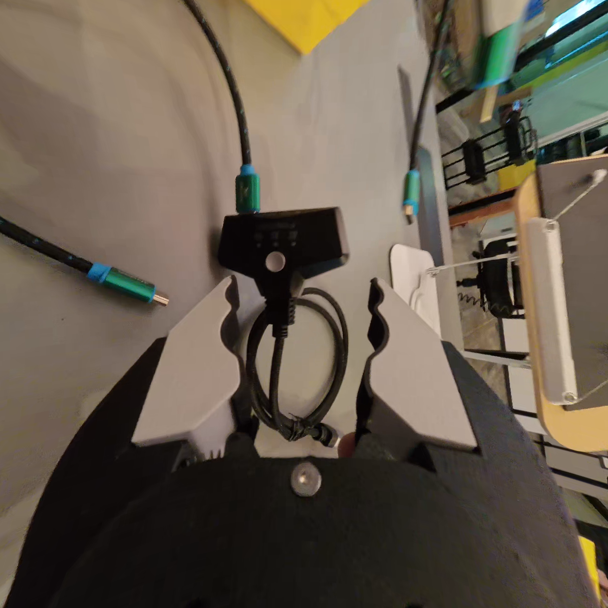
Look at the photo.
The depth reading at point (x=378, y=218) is 38.0 centimetres.
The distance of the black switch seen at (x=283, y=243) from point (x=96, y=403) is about 14.7 centimetres.
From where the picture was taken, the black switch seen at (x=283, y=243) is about 17.7 centimetres away.
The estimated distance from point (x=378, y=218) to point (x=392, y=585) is 39.4 centimetres.
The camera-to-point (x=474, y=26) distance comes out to 7.3 centimetres.
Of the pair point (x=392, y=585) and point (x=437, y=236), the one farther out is point (x=437, y=236).
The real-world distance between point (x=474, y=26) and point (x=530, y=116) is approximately 579.5 centimetres.
